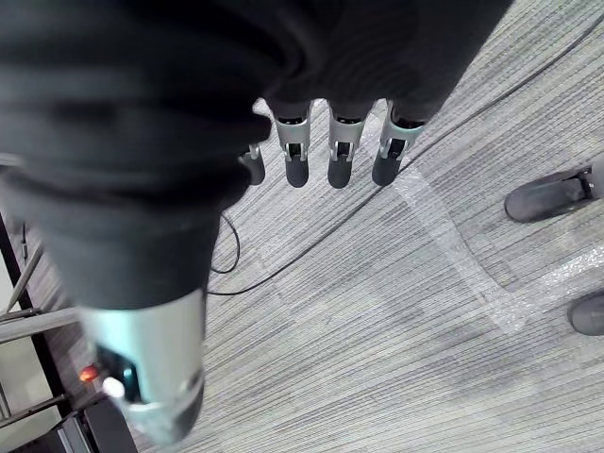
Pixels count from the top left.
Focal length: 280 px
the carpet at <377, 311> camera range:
632 millimeters
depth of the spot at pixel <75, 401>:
1357 millimeters
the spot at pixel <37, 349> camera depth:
1366 millimeters
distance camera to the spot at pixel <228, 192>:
62 millimeters
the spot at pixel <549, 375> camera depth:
498 millimeters
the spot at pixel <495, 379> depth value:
538 millimeters
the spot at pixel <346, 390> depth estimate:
679 millimeters
